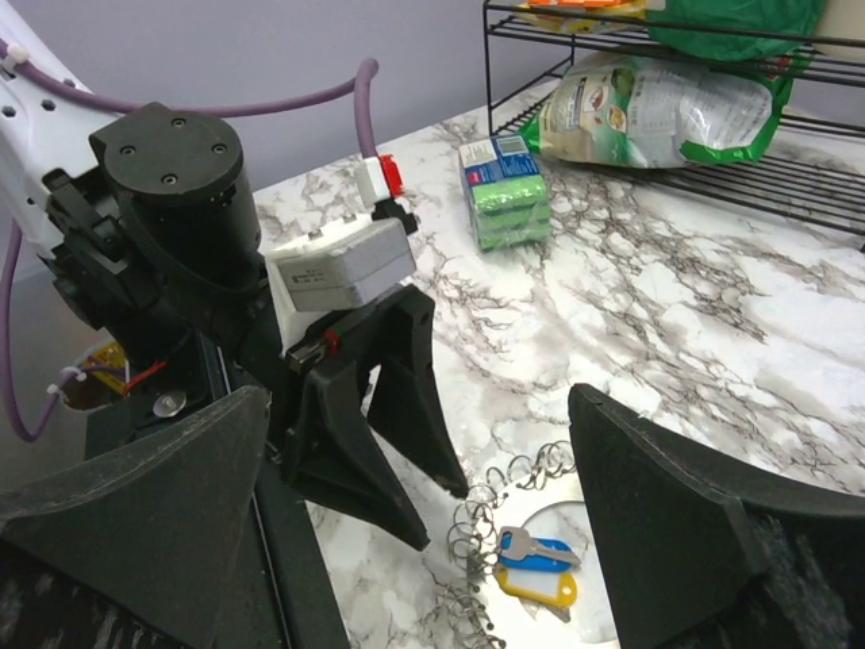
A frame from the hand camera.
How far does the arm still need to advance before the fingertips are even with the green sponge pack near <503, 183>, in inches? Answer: 14.5 in
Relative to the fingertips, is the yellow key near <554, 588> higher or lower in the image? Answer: Lower
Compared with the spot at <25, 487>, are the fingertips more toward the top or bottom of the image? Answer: Top
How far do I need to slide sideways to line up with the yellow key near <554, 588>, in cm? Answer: 7.8 cm right
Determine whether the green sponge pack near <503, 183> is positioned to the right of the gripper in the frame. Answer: Yes
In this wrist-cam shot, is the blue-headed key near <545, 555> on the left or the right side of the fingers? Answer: Right
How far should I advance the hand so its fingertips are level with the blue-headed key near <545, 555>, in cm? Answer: 2.2 cm
